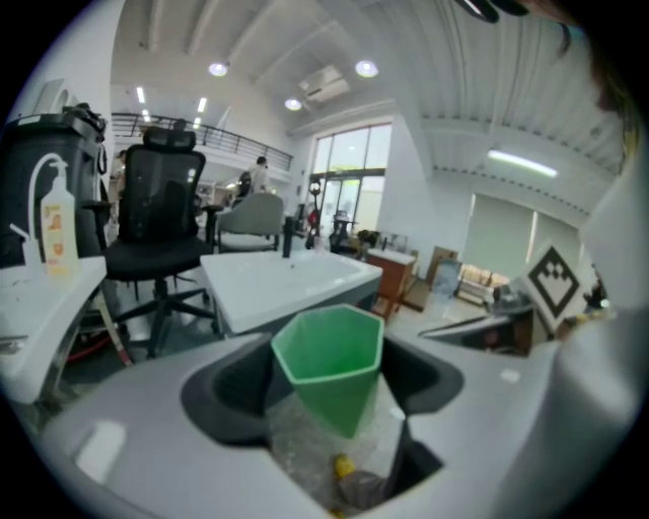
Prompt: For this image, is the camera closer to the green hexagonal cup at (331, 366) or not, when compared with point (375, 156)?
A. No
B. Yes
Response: B. Yes

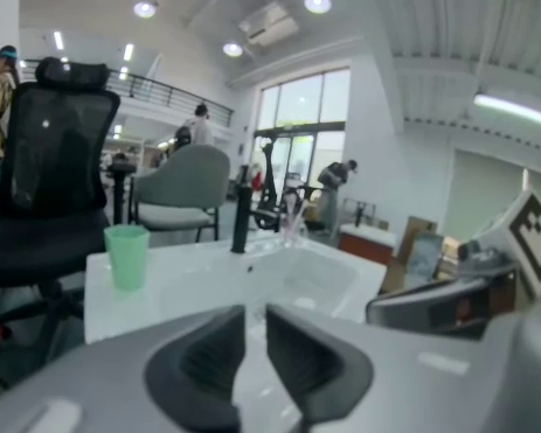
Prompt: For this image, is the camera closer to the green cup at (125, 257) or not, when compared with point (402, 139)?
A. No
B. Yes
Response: B. Yes

